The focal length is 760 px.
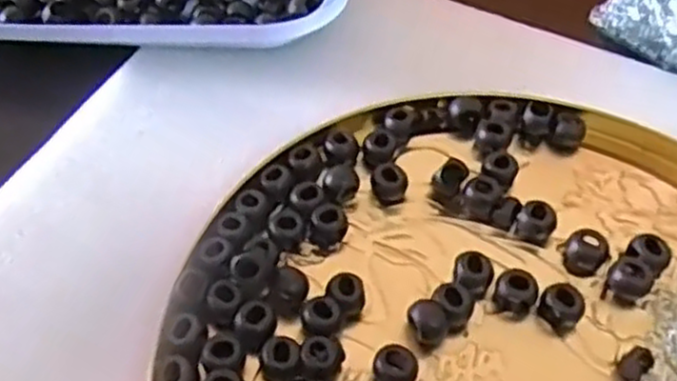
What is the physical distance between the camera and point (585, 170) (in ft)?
1.259

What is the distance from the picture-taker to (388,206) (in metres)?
0.371

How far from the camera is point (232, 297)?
1.049ft

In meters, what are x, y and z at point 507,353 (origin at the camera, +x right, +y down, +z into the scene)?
(0.069, 0.067, 0.329)

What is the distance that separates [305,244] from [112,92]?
137 mm

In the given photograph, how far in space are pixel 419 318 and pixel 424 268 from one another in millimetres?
28

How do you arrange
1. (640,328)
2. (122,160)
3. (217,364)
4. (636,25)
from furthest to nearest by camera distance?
(636,25) → (122,160) → (640,328) → (217,364)

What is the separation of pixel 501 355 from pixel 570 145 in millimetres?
123

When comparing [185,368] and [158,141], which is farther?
[158,141]

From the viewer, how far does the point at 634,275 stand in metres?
0.346

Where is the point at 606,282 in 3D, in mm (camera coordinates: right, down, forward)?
(116, 39, 346)

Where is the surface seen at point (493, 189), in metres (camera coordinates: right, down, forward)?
(0.072, -0.001, 0.361)

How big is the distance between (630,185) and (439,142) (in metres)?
0.093

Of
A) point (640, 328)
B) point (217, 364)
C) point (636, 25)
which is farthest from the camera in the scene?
point (636, 25)

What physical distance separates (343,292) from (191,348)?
6.7cm

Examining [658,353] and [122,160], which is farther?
[122,160]

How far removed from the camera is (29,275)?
1.099 ft

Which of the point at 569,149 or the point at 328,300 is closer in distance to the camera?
the point at 328,300

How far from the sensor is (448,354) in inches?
12.85

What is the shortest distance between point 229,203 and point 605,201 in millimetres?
178

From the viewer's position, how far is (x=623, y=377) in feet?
1.058

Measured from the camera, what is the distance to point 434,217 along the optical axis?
36.9 cm

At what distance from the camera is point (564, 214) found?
14.45 inches
